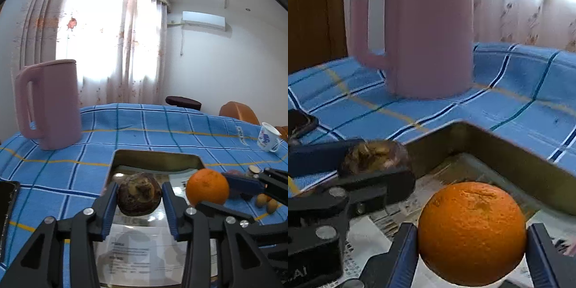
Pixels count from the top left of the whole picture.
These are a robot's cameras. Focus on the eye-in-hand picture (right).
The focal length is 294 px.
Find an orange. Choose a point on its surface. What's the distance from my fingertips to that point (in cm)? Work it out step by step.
Where the fingertips would meet: pixel (472, 235), depth ≈ 12.9 cm
Orange: pixel (472, 231), depth ≈ 10.4 cm
Forward = object depth − fingertip depth = 10.4 − 12.9 = -2.5 cm
Right of the fingertips ≈ 0.0 cm
Down from the fingertips ≈ -0.9 cm
Straight-line distance = √(forward² + right² + down²) = √((-2.5)² + 0.0² + (-0.9)²) = 2.7 cm
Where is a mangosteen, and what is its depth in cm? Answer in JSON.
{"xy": [373, 157], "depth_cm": 14.9}
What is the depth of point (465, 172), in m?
0.268
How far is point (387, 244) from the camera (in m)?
0.197
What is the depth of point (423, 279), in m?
0.177
